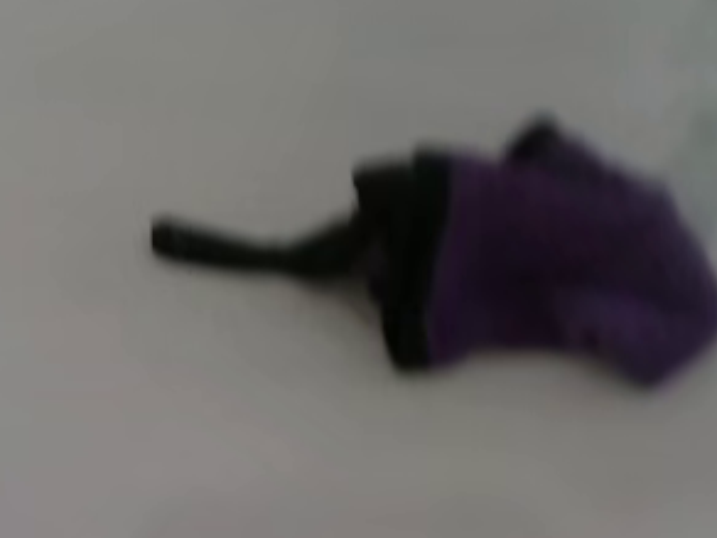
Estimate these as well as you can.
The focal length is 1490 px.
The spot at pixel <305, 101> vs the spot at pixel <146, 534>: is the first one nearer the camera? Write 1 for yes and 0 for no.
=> 0
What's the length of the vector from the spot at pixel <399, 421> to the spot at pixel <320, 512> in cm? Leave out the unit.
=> 3.9
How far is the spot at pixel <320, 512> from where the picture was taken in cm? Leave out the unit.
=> 39.3
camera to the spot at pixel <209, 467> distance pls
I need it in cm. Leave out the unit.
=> 40.4
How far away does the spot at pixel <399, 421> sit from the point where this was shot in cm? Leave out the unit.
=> 41.8
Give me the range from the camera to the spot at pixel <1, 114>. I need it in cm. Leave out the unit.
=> 54.0
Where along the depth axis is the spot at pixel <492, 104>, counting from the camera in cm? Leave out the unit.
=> 53.7
